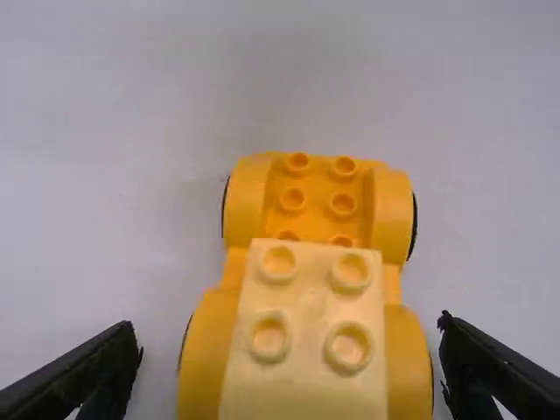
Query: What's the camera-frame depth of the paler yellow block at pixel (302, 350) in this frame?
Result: I'd say 6.8 cm.
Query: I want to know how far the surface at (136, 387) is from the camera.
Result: Somewhere near 10.0 cm.
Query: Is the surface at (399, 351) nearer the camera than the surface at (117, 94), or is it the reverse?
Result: the surface at (399, 351)
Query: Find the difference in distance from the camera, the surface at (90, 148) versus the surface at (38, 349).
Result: It's 4.8 cm farther away.
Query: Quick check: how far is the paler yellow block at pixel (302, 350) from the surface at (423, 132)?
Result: Looks like 13.0 cm.
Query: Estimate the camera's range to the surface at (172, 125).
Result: Depth: 16.2 cm.
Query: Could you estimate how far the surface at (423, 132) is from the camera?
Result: It's roughly 16.2 cm from the lens.
